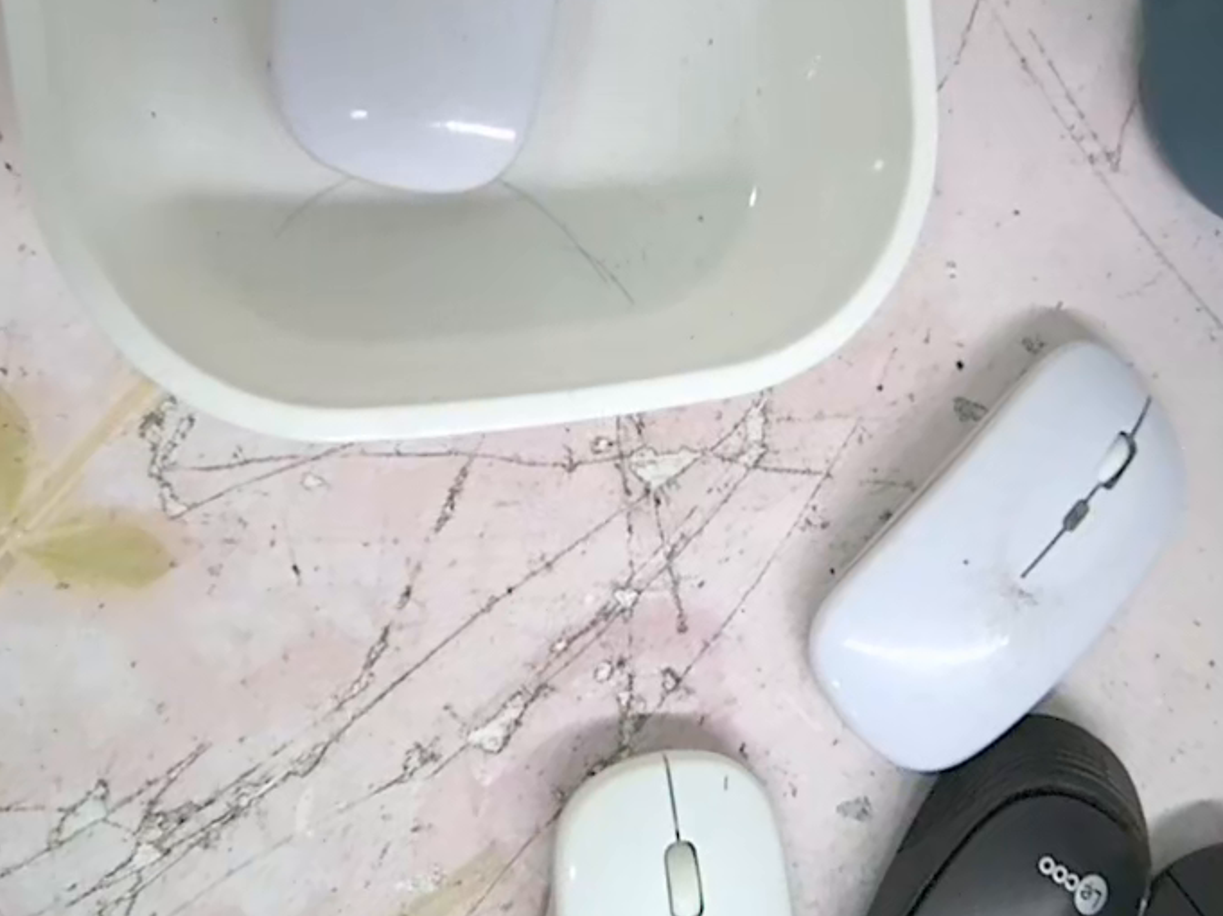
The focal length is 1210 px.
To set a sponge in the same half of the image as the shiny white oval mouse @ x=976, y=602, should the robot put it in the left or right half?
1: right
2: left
1
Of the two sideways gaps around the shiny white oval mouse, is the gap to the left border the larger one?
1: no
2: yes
2
